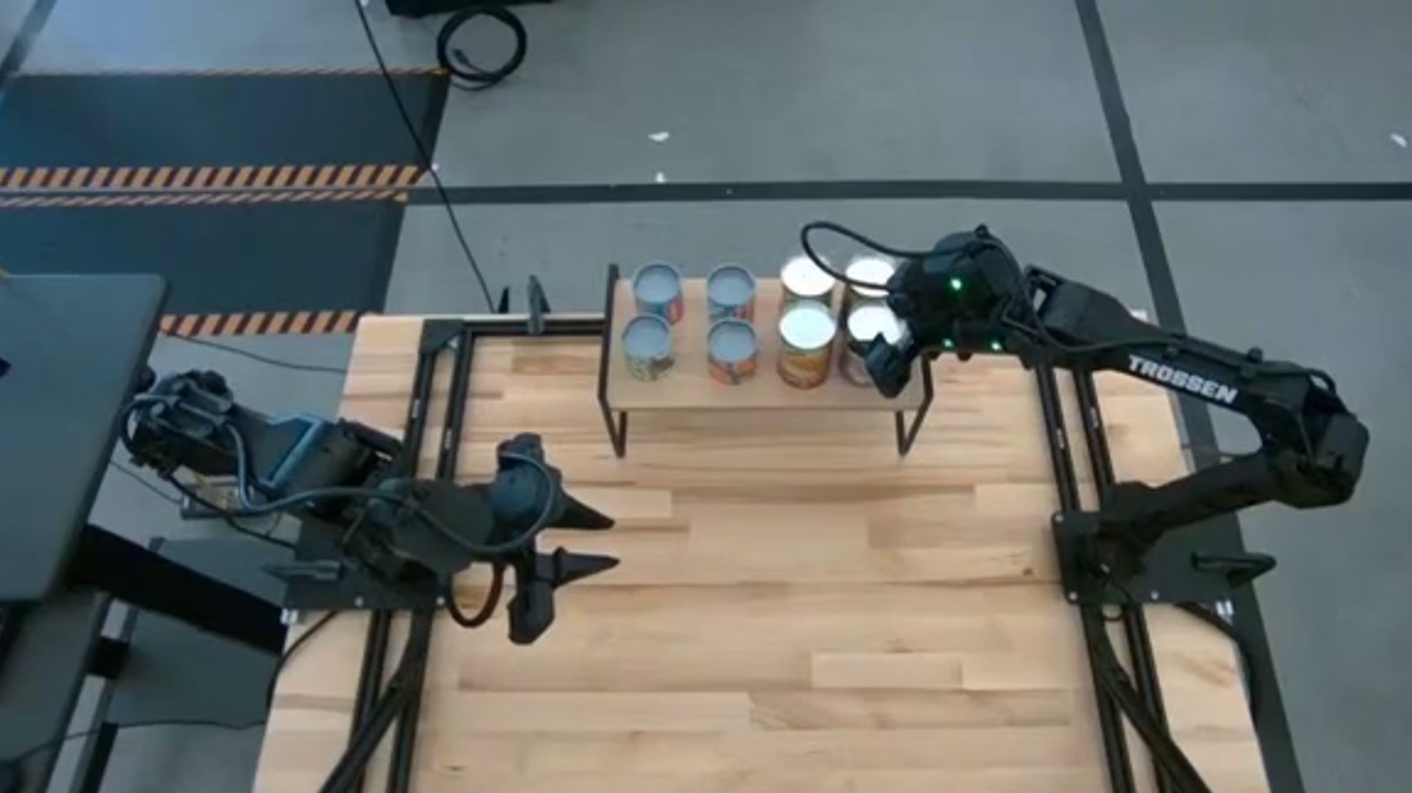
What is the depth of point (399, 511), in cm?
52.2
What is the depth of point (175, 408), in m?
0.631
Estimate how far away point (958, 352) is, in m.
0.826
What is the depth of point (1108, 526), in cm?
91.2
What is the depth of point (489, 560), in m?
0.639
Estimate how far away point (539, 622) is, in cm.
60.1
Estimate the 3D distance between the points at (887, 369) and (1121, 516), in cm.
33.2
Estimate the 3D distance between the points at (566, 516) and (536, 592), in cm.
11.0
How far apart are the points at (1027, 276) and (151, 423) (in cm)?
77.5
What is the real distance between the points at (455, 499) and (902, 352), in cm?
48.6
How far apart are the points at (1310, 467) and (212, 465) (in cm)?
97.8
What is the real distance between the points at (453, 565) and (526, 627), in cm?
9.1
